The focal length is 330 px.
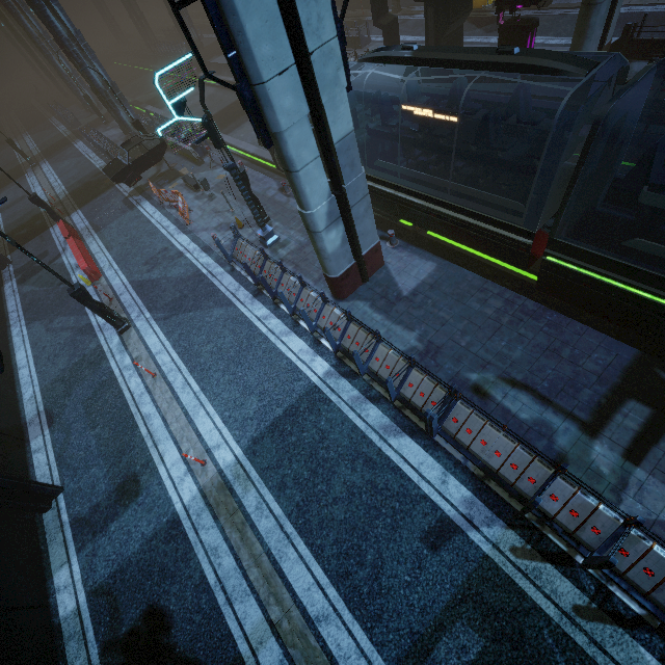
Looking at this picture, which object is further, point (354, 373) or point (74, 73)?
point (74, 73)

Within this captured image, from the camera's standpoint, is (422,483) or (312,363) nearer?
(422,483)

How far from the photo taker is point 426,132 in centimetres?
1020

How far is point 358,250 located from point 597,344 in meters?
6.85

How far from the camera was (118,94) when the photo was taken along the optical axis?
24.9 metres

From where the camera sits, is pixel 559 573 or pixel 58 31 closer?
pixel 559 573

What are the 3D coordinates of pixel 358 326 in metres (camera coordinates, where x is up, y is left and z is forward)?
(0.17, -0.78, 9.84)

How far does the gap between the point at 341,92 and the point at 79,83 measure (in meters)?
41.7

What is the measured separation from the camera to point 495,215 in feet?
28.1

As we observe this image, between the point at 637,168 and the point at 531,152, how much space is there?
2.15 m

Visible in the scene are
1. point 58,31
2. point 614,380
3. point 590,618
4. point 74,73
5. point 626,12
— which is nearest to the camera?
point 590,618

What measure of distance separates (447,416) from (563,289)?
15.6 ft

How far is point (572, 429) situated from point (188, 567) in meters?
9.65

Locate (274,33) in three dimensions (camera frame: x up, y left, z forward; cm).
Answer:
(538, 104, 599)

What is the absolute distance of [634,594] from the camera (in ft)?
19.0

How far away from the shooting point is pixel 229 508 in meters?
8.63

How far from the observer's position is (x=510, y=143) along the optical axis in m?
7.94

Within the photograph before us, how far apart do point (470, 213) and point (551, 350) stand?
428cm

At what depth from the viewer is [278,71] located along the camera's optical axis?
636 cm

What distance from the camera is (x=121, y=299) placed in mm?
15250

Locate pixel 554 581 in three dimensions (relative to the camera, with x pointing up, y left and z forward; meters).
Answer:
(-4.69, -4.18, 6.27)

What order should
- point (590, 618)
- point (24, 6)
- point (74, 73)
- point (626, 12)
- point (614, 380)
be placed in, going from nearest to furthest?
point (590, 618)
point (614, 380)
point (626, 12)
point (24, 6)
point (74, 73)

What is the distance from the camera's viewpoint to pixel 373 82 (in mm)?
21125
